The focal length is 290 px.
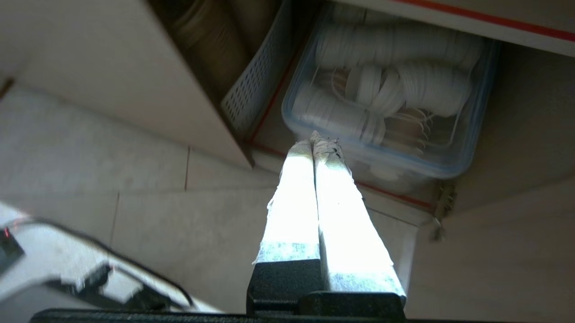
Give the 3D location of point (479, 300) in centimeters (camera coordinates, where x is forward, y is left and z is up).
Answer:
(33.9, -22.7, -16.5)

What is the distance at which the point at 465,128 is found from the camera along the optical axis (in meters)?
0.435

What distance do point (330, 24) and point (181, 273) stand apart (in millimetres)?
635

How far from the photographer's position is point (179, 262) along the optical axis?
2.269 feet

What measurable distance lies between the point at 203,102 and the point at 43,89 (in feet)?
2.502

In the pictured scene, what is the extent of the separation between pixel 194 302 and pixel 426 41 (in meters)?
0.719

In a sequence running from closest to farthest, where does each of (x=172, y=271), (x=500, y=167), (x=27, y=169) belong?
(x=500, y=167) < (x=172, y=271) < (x=27, y=169)

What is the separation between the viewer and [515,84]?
1.346 feet

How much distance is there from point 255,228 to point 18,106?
2.766ft

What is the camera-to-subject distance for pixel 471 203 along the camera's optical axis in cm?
42.6

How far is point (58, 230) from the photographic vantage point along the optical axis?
2.432 ft

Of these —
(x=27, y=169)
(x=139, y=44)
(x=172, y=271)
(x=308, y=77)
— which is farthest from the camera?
(x=27, y=169)

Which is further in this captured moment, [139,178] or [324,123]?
[139,178]

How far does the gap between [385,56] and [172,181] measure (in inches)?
23.29

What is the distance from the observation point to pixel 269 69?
0.627m

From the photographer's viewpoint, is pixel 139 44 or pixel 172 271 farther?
pixel 172 271

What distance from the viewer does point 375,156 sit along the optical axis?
0.444 m

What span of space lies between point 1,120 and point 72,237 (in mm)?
471

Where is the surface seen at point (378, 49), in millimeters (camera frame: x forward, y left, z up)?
(504, -158, 198)

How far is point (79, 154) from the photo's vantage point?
809mm

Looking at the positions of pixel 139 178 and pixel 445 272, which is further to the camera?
pixel 139 178

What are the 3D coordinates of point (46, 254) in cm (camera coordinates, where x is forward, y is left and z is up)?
(72.3, 61.5, -23.5)

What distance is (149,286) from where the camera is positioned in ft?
2.226
